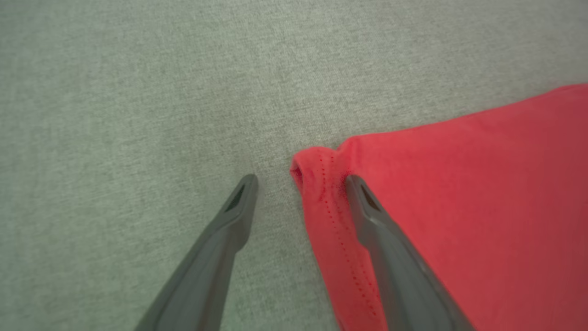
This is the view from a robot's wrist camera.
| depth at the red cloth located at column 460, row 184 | 4.4 inches |
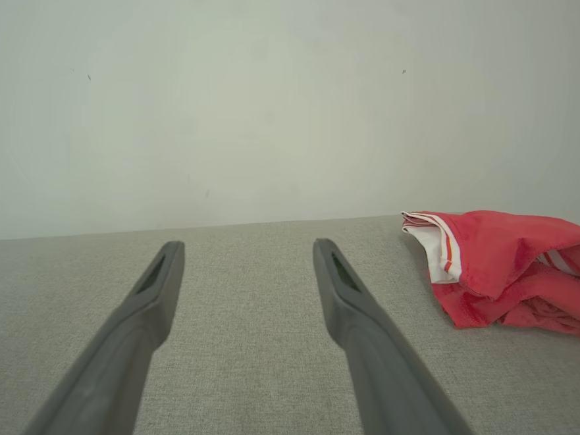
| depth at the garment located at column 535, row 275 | 10.5 inches |
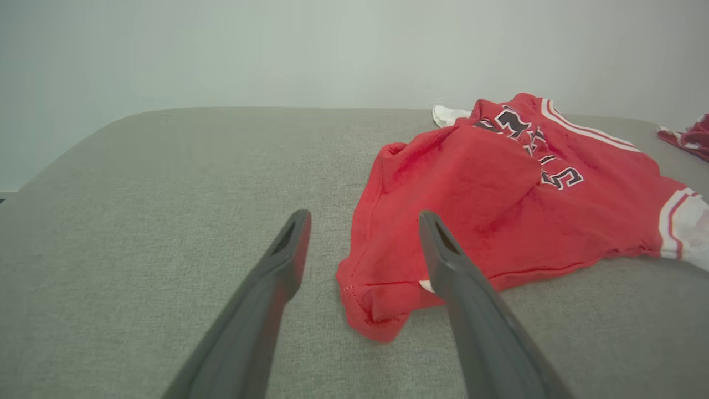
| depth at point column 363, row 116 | 15.4 inches |
